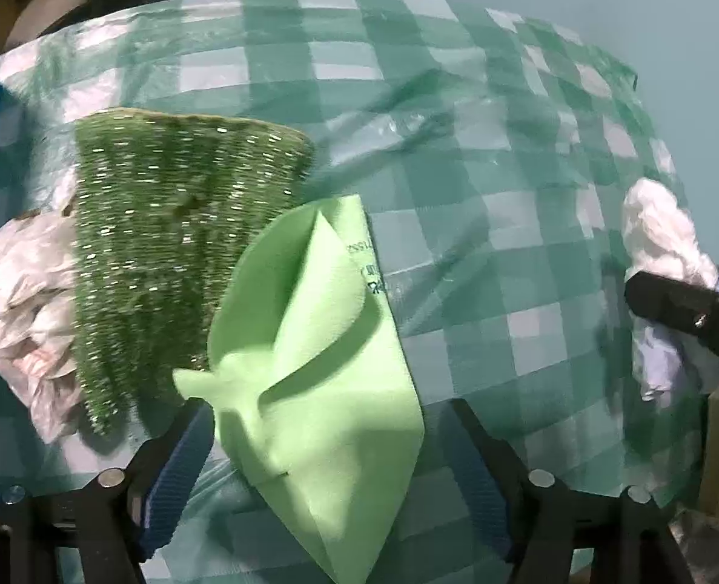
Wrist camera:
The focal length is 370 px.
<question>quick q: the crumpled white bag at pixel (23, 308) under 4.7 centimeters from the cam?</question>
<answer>No.</answer>
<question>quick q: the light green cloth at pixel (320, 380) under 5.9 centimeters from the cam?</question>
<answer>No.</answer>
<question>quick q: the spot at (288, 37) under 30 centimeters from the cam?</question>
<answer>Yes.</answer>
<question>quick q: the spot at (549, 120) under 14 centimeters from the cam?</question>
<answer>No.</answer>
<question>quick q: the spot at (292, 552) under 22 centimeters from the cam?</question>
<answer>Yes.</answer>
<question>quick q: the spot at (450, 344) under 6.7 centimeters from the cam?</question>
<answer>No.</answer>
